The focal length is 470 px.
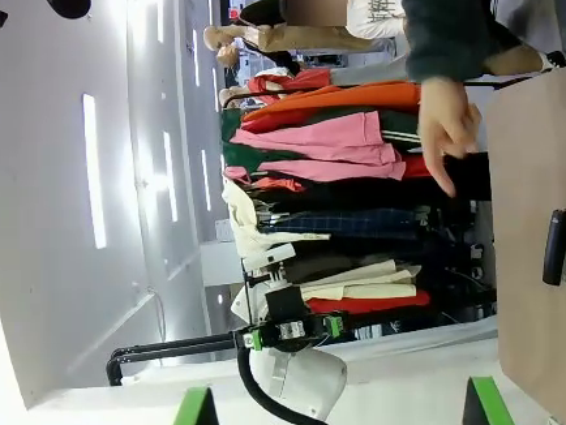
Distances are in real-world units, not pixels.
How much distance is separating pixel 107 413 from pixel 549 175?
186.7cm

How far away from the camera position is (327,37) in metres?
2.89

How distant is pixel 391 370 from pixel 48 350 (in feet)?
5.69

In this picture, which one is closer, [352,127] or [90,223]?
[352,127]

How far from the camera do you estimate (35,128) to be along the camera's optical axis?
7.885ft

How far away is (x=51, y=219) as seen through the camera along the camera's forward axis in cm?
249.8

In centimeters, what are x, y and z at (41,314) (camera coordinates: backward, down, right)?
(-220.3, 49.9, -126.9)

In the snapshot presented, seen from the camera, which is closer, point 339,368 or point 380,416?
point 339,368

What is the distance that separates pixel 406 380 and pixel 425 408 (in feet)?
0.55

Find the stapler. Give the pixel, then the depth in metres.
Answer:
(561, 248), 0.609 metres

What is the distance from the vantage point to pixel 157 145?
193.31 inches

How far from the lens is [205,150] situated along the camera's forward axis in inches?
247.09

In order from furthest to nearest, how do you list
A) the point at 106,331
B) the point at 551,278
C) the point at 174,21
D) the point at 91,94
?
the point at 174,21 → the point at 91,94 → the point at 106,331 → the point at 551,278

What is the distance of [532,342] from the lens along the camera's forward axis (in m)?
0.77

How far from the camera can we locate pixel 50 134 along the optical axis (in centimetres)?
258.3

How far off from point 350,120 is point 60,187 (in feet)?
6.08

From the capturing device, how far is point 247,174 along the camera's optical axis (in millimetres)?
1960

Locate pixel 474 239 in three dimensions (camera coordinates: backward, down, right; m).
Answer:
(-3.047, 0.170, 1.301)
